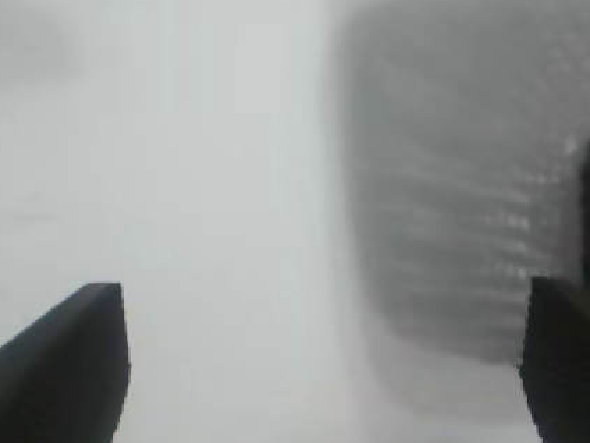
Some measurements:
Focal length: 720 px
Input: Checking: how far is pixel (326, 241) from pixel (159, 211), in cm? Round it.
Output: 7
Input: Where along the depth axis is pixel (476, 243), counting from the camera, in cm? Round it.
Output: 30
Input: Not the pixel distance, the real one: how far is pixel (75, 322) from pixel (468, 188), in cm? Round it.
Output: 22
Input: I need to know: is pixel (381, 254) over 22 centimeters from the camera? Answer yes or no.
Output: yes
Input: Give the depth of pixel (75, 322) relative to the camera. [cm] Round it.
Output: 10
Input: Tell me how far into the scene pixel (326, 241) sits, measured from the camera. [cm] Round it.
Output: 30
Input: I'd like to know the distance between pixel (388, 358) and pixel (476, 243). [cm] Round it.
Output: 6
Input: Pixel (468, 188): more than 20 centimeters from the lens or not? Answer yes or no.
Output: yes
